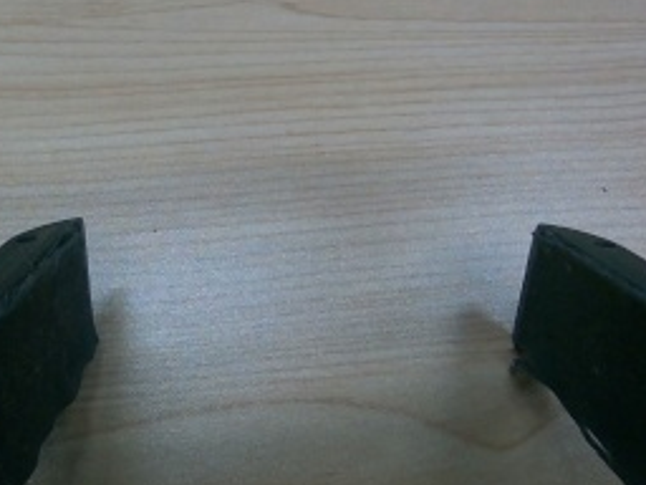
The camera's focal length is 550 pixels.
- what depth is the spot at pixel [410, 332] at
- 0.133 m
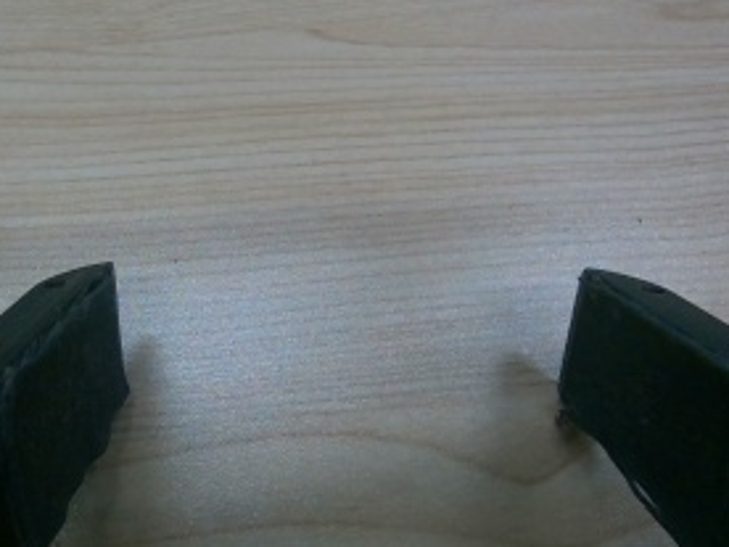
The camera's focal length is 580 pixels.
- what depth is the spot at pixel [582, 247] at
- 0.153 m
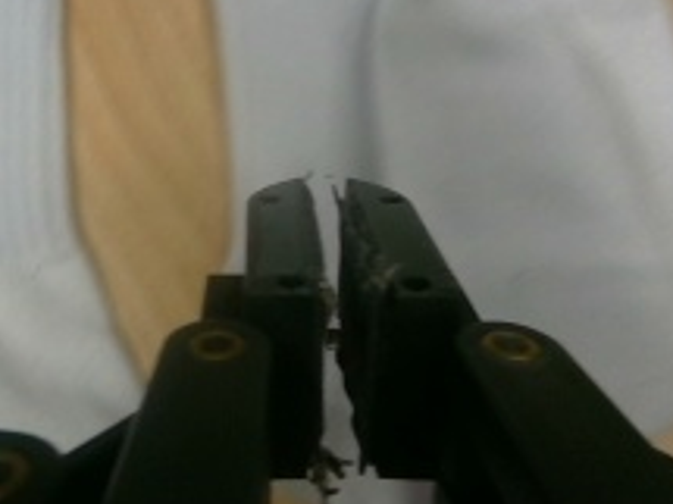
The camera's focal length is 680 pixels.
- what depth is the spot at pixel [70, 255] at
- 0.128 m
